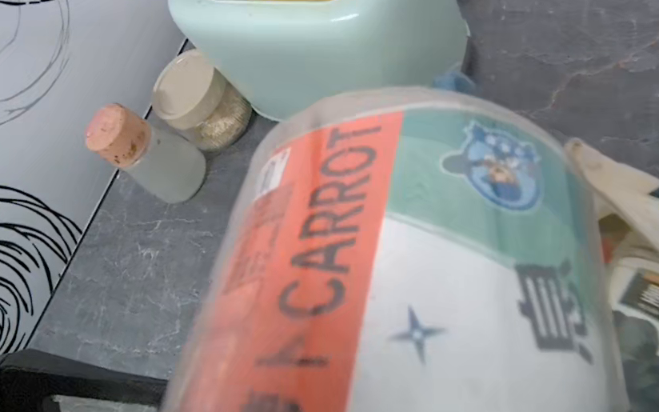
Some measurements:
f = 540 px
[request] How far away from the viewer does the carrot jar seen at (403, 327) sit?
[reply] about 7.5 centimetres
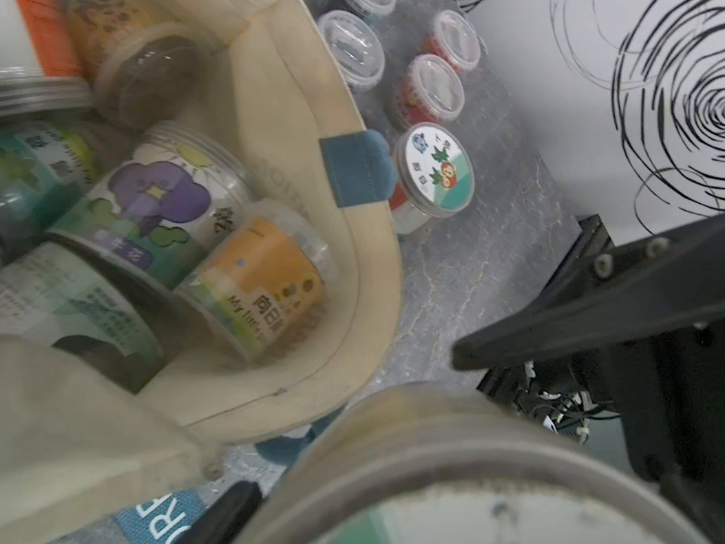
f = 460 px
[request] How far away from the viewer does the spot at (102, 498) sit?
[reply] about 18.0 centimetres
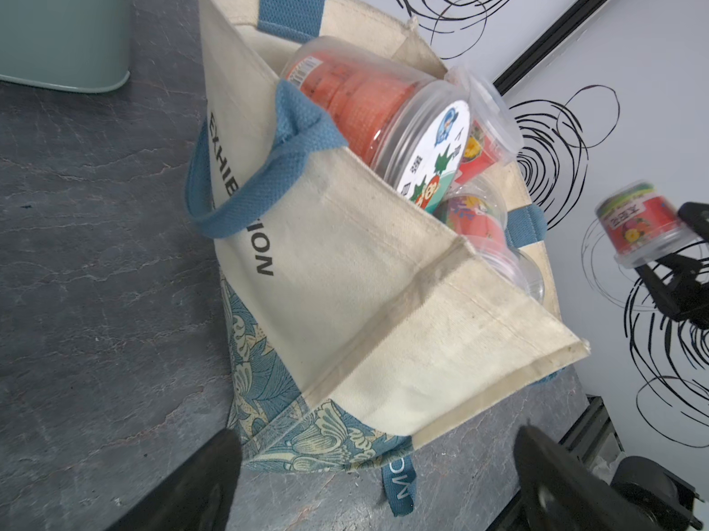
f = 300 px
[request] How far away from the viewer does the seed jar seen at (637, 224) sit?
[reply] about 28.6 centimetres
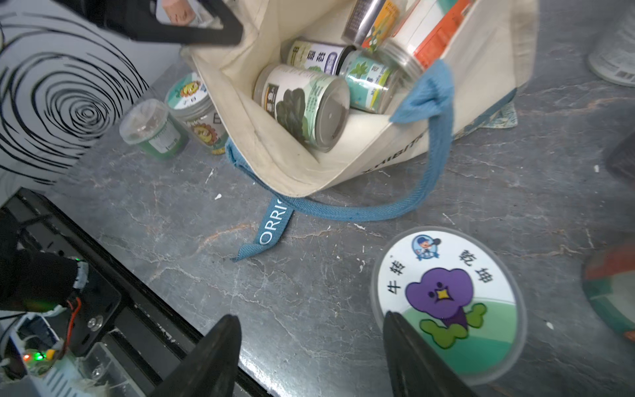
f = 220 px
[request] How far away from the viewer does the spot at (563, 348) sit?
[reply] about 17.3 centimetres
